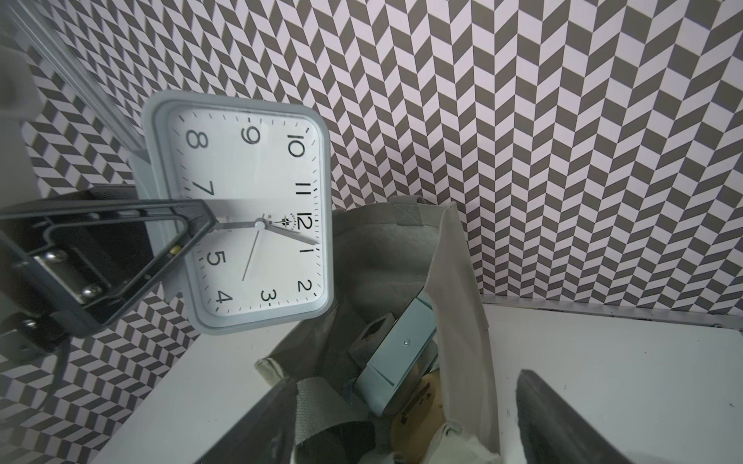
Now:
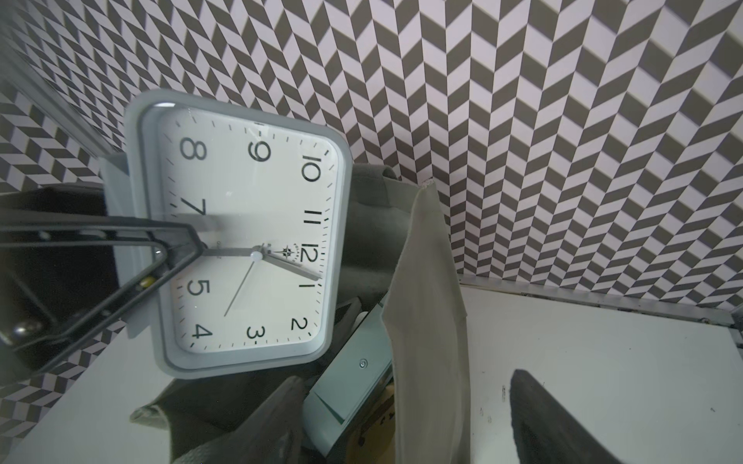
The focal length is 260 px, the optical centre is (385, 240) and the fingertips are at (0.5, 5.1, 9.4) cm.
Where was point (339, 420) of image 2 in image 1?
[390, 384]
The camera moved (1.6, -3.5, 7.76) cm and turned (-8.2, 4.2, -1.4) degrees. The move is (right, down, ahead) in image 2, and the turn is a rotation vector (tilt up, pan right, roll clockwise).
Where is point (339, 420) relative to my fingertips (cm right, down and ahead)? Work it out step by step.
In image 1: (390, 384)
Lens distortion: small
Corrected for the turn = (390, 384) rotated by (8.2, -4.2, 1.4) degrees = (368, 339)
Shift in y = 339 - 420 = -81 px
Pixels from centre = 339 - 240 = 99 px
Depth = (focal length · move down - pixels from centre · move ahead) / shift = (260 · (-3.5) - 99 · 7.76) / (-81) = (-910 - 768.24) / (-81) = -1678.24 / (-81) = 20.7 cm
Right of the camera ≈ -3.7 cm
Down from the camera ≈ 13.4 cm
From the fingertips = (right, down, depth) - fingertips = (-3.7, 13.4, 20.7) - (0.5, 5.1, 9.4) = (-4.2, 8.3, 11.3) cm
Between the fingers? no
